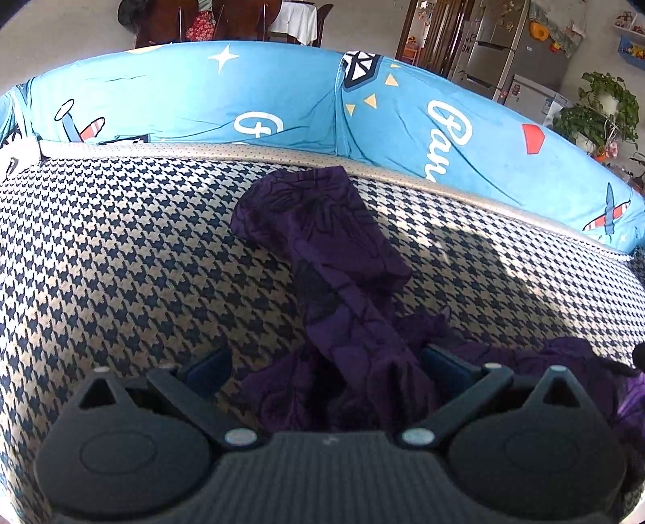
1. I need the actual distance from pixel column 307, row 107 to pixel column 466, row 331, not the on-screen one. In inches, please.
14.2 in
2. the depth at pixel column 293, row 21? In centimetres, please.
127.3 cm
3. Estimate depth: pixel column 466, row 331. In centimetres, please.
27.1 cm
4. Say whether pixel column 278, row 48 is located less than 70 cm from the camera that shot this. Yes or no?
Yes
